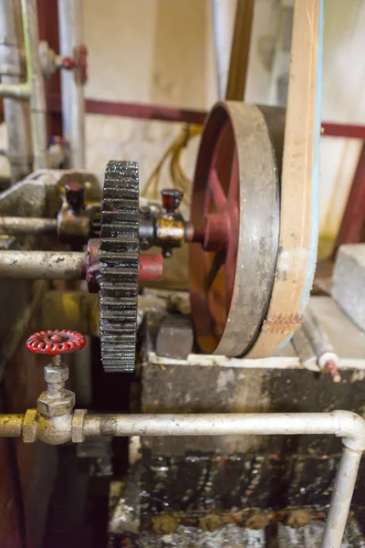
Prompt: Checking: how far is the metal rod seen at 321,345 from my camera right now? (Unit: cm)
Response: 99.1

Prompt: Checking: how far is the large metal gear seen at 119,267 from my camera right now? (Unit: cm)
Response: 69.6

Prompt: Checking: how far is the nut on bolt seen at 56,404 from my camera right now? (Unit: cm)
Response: 73.7

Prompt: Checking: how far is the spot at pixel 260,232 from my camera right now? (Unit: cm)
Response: 81.3

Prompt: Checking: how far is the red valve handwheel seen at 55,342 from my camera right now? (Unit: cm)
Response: 70.2

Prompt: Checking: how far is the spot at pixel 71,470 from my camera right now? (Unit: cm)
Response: 136.7

